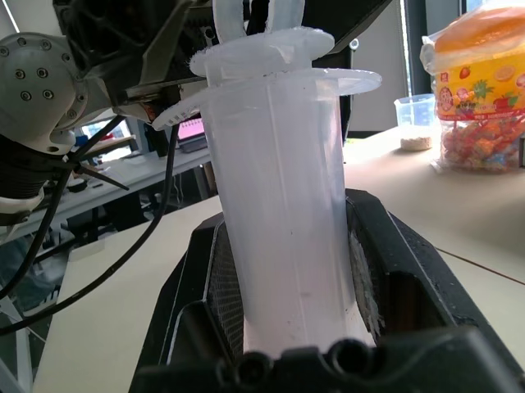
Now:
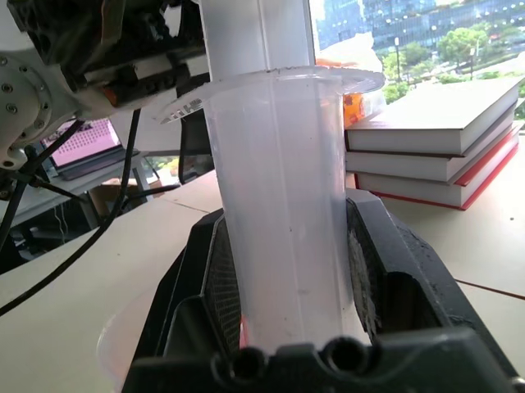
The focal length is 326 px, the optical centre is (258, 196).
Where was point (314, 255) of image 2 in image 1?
moved
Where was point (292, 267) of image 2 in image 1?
moved
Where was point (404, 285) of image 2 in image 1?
on the gripper
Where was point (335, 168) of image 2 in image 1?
moved
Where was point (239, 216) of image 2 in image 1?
moved
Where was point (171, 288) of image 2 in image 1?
on the gripper
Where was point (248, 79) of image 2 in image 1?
moved
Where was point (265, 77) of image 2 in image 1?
moved
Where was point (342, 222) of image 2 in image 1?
on the gripper
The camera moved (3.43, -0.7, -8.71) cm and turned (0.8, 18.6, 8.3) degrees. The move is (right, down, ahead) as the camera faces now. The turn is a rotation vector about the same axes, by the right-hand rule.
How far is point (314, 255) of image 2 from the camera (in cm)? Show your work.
Same point in image 1: it moved, so can't triangulate
Depth ≈ 8.3 cm
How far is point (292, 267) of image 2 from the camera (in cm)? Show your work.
Same point in image 1: it moved, so can't triangulate
Depth ≈ 8.4 cm
